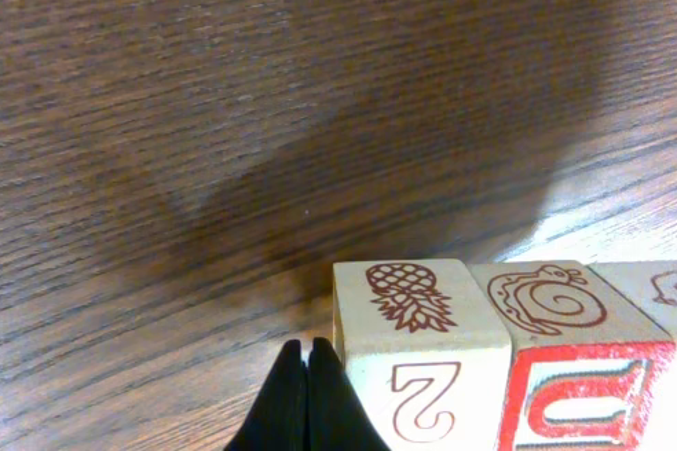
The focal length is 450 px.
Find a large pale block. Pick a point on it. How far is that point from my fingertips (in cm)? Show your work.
Where the fingertips would meet: at (307, 362), depth ≈ 9.5 cm
Large pale block: at (423, 336), depth ≈ 8.2 cm
Forward = object depth − fingertip depth = 8.2 − 9.5 = -1.3 cm
Right of the fingertips ≈ 2.1 cm
Down from the fingertips ≈ -1.0 cm
Straight-line distance = √(forward² + right² + down²) = √((-1.3)² + 2.1² + (-1.0)²) = 2.7 cm
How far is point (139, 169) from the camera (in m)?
0.08
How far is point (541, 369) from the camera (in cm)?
8.2
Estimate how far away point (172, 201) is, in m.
0.09
